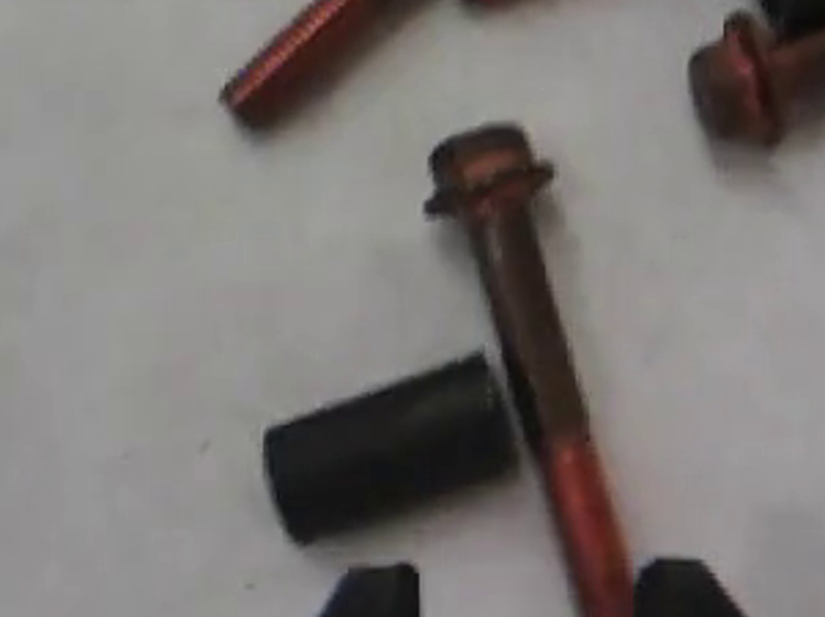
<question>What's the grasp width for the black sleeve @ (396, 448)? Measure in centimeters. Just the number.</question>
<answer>1.8</answer>
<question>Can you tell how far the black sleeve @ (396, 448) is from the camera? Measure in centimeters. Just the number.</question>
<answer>19.0</answer>
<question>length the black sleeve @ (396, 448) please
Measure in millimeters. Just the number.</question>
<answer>35</answer>
